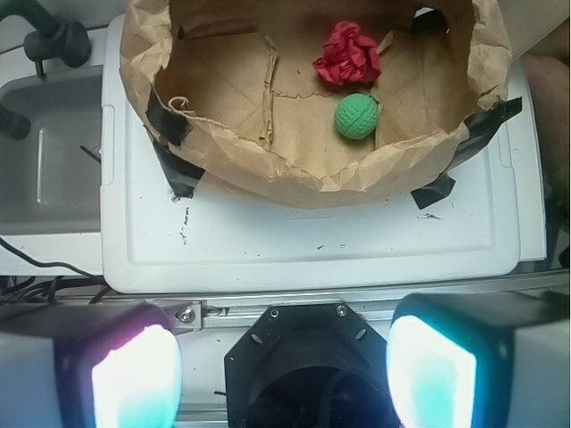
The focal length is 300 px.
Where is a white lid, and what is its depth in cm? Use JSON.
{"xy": [303, 241], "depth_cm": 28.2}
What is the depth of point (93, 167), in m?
0.30
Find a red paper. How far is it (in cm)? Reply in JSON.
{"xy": [348, 55], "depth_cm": 25.4}
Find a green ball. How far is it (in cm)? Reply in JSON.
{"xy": [358, 116], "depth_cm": 25.5}
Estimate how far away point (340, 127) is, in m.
0.27
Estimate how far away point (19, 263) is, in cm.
29.0
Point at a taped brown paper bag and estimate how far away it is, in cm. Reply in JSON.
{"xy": [259, 152], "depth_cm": 15.9}
